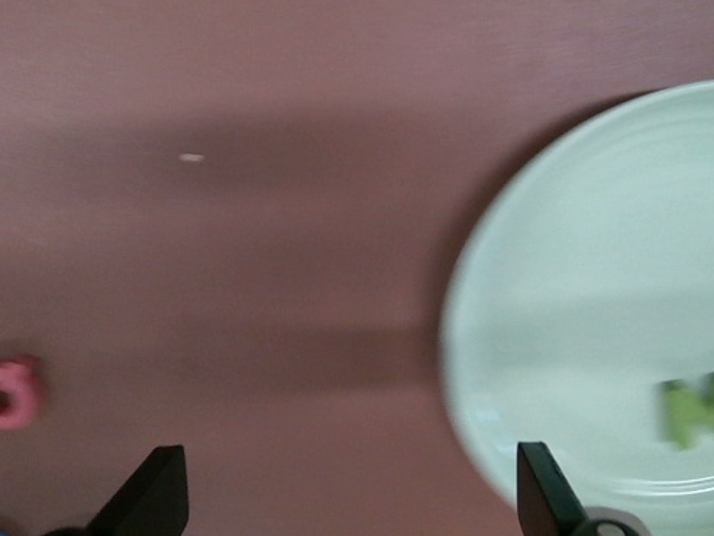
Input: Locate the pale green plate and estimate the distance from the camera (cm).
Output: (603, 232), 21.6 centimetres
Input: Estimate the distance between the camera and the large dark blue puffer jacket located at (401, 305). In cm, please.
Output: Not in frame.
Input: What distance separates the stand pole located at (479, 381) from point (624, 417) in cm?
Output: Not found.
